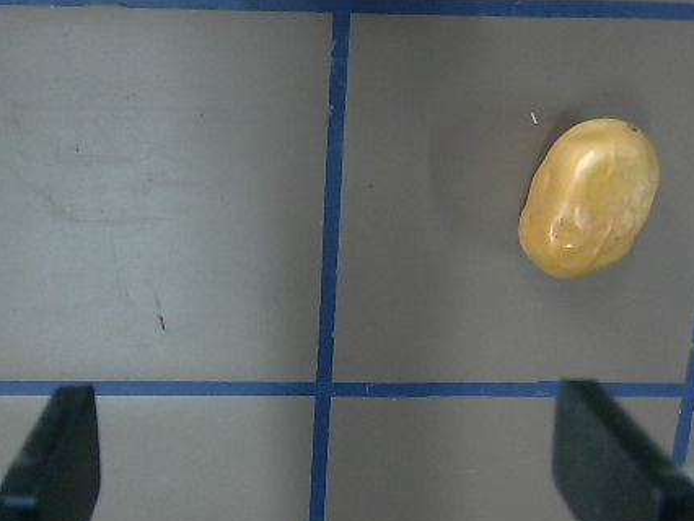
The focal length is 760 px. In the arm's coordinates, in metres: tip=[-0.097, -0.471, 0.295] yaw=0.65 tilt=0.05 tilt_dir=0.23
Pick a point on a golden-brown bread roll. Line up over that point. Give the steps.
Golden-brown bread roll: pixel (588, 196)
Spot straight below the gripper: (276, 155)
Offset right in the picture: about 0.166 m
Offset up in the picture: about -0.018 m
Picture right, in the arm's axes = (cos(yaw), sin(yaw)) = (cos(0.65), sin(0.65)) = (0.796, 0.605)
Picture up, in the arm's axes = (-sin(yaw), cos(yaw)) = (-0.605, 0.796)
Move = offset right * picture right + offset up * picture up = 0.166 * (0.796, 0.605) + (-0.018) * (-0.605, 0.796) = (0.143, 0.086) m
Goal = tip + move = (-0.097, -0.471) + (0.143, 0.086) = (0.046, -0.385) m
Length of the move = sqrt(0.143^2 + 0.086^2) = 0.167 m
Lined up before the move (within 0.02 m)? 0.167 >= 0.02, so no
